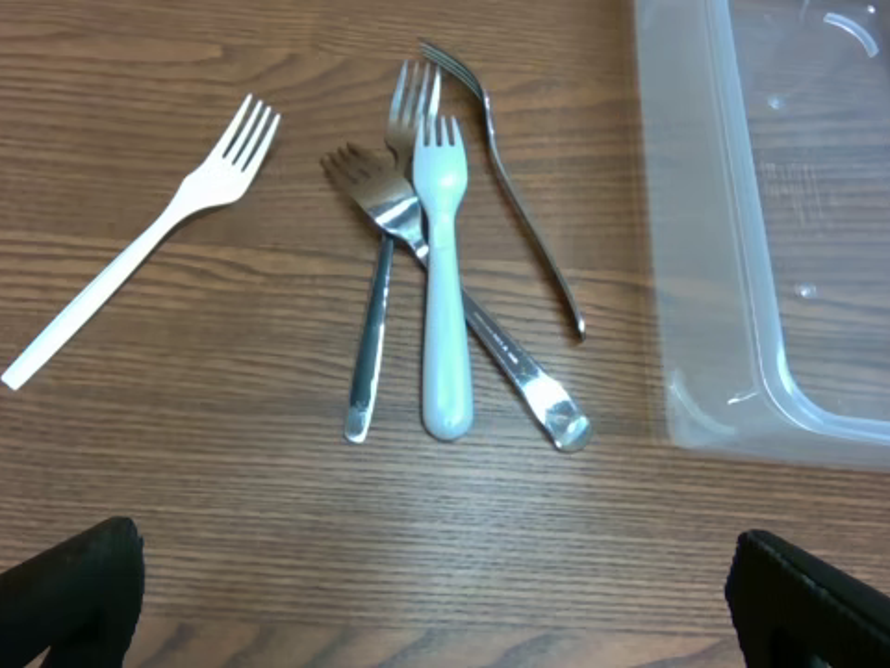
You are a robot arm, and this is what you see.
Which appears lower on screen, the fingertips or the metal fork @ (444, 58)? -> the fingertips
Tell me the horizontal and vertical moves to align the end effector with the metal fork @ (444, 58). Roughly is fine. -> right by 3 millimeters, up by 63 millimeters
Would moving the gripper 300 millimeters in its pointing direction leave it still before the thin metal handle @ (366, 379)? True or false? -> false
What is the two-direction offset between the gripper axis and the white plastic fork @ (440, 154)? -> right by 1 millimeter, up by 23 millimeters
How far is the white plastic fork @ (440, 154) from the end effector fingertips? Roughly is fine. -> 225 millimeters
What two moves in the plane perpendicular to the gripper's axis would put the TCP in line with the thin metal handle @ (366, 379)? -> left by 32 millimeters, down by 63 millimeters
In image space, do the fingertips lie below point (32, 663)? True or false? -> false
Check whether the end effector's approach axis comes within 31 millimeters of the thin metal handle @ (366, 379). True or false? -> false
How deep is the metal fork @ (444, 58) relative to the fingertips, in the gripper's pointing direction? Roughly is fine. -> 295 millimeters
